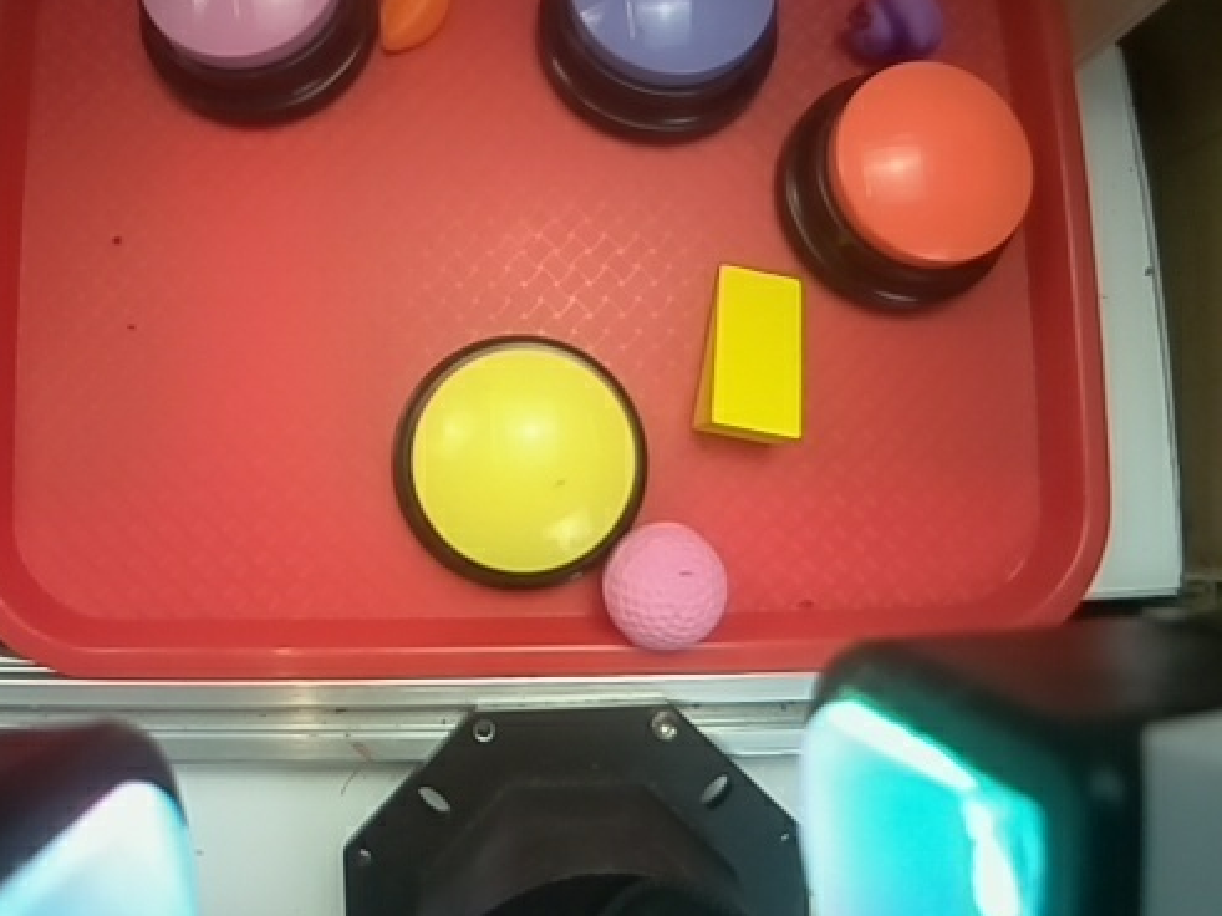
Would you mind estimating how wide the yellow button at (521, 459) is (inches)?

3.2 in

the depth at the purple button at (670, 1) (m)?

0.262 m

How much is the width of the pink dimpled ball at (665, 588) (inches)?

1.6 in

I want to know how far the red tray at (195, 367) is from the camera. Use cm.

28.9 cm

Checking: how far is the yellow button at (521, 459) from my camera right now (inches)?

10.1 in

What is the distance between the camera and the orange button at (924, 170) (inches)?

10.2 in

